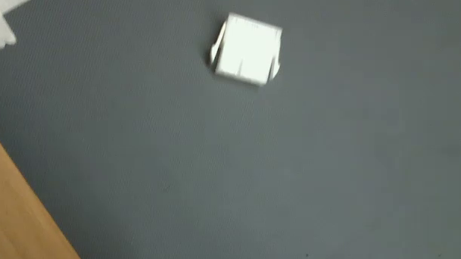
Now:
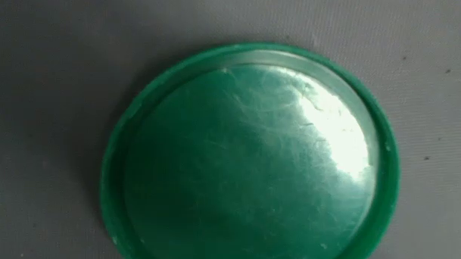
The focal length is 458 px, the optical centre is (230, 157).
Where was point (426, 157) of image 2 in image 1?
out of view
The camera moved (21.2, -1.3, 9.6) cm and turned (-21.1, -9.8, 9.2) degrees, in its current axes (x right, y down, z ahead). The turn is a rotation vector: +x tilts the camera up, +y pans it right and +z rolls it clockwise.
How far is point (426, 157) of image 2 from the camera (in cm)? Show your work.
Same point in image 1: out of view, so can't triangulate
Depth ≈ 14.5 cm
